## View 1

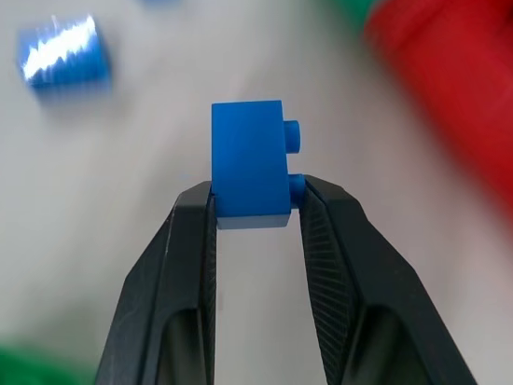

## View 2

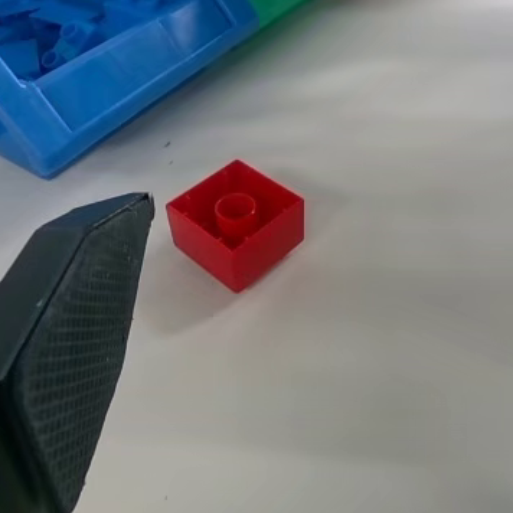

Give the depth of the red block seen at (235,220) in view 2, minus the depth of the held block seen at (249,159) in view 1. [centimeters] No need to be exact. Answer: 8 centimeters.
